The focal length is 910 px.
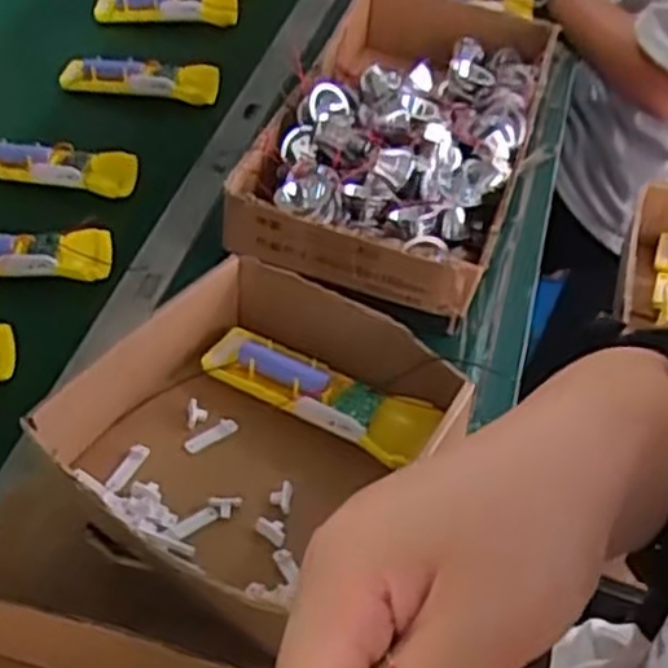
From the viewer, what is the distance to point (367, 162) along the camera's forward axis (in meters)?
0.775

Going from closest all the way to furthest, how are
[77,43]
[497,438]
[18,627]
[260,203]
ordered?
[497,438] → [18,627] → [260,203] → [77,43]

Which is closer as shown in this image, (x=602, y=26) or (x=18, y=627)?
(x=18, y=627)

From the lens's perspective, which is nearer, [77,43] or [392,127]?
[392,127]

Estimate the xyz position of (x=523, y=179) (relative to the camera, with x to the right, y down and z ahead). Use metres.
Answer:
(0.184, -0.149, 0.896)

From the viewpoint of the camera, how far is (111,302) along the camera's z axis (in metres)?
0.744

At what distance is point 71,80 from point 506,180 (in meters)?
0.493

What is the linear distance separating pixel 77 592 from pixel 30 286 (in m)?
0.299

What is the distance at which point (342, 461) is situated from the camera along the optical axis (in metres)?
0.581

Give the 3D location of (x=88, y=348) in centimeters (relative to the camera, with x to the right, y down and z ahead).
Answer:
(-19.9, 1.2, 73.2)

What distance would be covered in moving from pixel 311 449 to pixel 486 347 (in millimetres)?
223

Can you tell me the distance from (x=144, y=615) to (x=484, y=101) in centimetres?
56.1

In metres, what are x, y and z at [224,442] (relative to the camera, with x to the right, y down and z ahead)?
(-0.071, 0.070, 0.584)

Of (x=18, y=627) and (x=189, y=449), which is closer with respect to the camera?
(x=18, y=627)

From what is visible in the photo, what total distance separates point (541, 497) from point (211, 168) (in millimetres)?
712

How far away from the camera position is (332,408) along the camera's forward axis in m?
0.570

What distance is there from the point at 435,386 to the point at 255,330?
0.464 feet

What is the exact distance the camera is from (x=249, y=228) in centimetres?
73.1

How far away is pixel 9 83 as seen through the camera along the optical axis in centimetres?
111.4

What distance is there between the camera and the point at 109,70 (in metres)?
0.978

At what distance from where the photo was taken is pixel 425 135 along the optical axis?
0.802m

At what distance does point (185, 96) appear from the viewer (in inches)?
38.51

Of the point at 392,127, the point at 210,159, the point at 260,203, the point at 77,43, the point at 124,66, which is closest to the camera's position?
the point at 260,203
